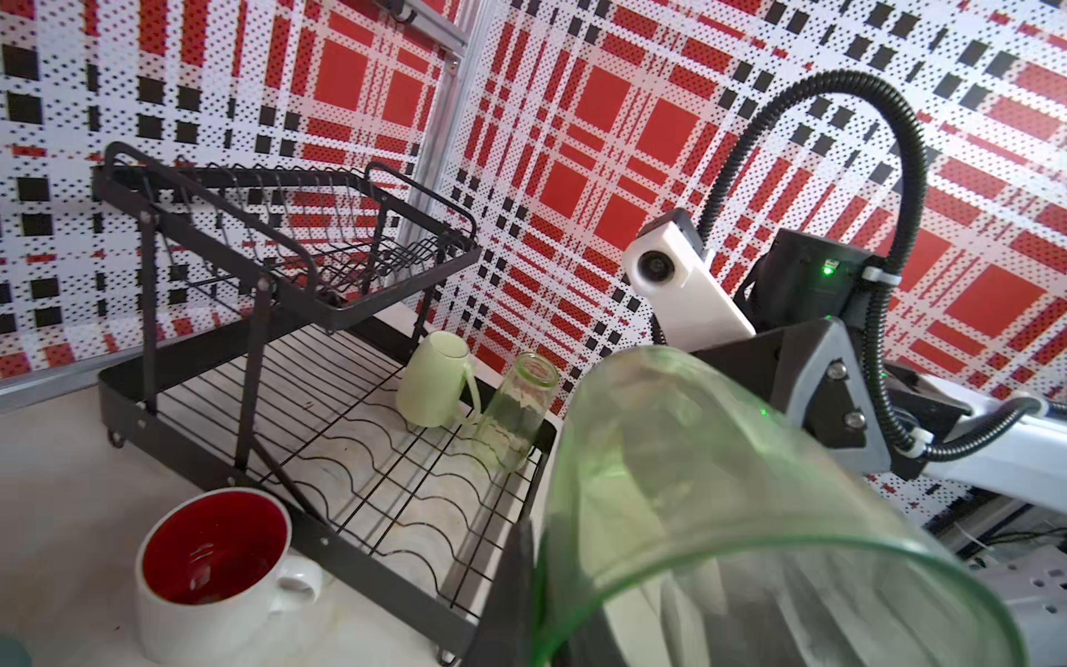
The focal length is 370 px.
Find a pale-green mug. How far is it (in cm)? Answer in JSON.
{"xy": [439, 369], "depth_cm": 47.7}
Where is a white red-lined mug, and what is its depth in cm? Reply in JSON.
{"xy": [220, 573], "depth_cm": 30.3}
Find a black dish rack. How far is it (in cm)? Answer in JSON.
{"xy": [335, 462], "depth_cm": 43.0}
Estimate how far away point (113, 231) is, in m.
0.400
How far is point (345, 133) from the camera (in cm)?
55.9
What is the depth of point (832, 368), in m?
0.168
